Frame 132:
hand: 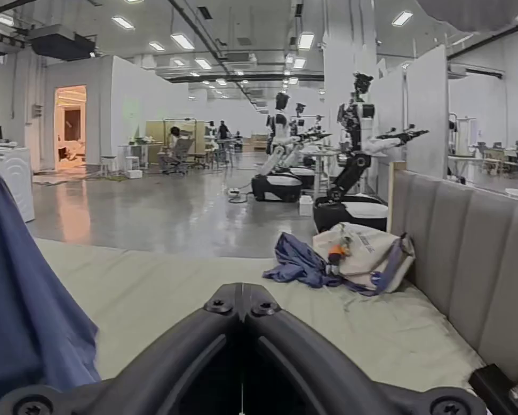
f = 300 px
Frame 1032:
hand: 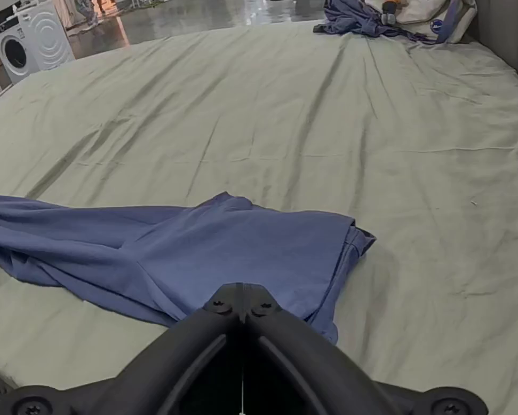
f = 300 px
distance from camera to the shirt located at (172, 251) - 0.30 meters
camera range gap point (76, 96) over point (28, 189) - 0.29 meters
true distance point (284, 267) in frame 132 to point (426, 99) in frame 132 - 2.54 meters
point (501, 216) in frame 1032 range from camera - 0.30 meters
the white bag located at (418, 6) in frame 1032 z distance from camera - 0.66 meters
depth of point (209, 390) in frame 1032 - 0.08 meters
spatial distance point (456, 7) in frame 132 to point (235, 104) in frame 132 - 6.90 meters
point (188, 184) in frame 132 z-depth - 5.76 meters
